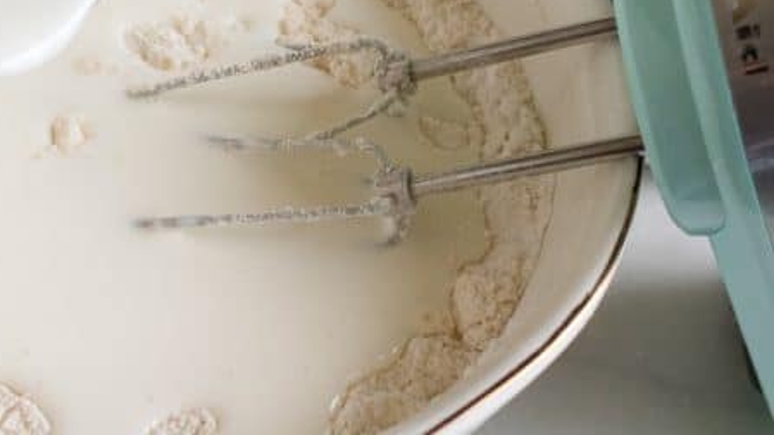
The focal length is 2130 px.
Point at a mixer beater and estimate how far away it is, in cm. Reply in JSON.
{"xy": [393, 100], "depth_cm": 62.9}
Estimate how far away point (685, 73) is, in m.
0.53
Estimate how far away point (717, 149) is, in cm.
51.6
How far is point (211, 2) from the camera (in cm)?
66.7
